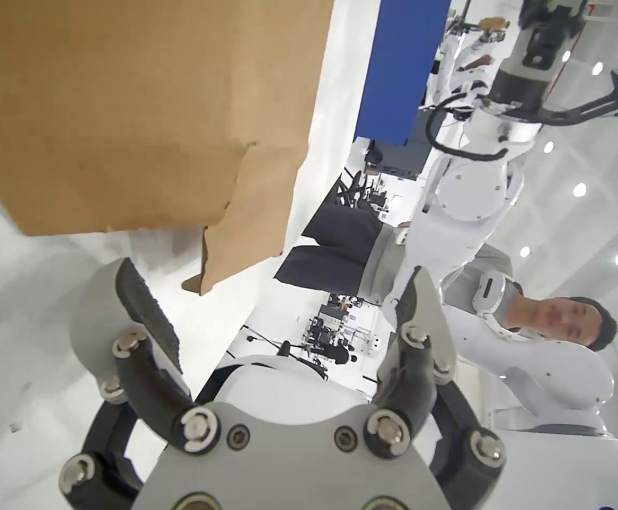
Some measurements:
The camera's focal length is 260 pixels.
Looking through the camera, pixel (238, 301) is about 25.2 cm away.
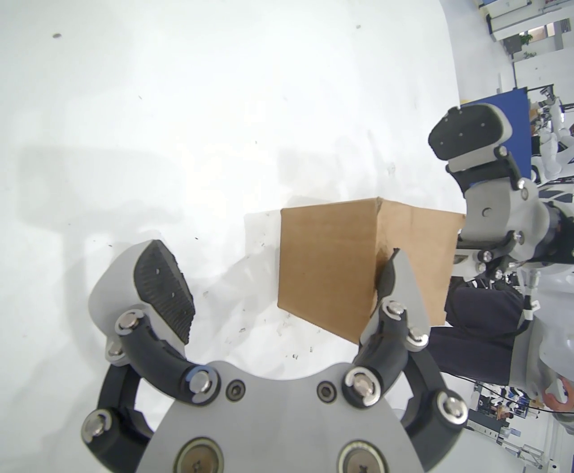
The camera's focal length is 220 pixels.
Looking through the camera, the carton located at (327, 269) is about 13.4 cm away.
